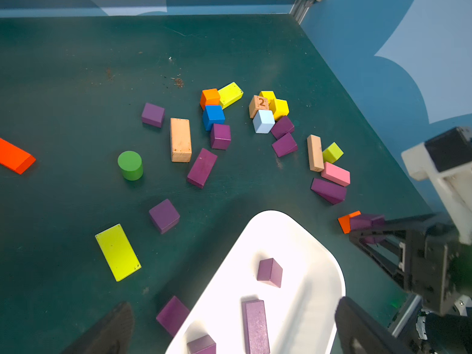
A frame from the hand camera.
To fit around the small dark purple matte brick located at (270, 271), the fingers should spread 1.4 inches.
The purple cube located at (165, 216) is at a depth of 10.4 inches.
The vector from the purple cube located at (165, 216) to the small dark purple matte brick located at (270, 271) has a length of 6.3 inches.
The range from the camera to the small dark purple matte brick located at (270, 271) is 11.3 inches.
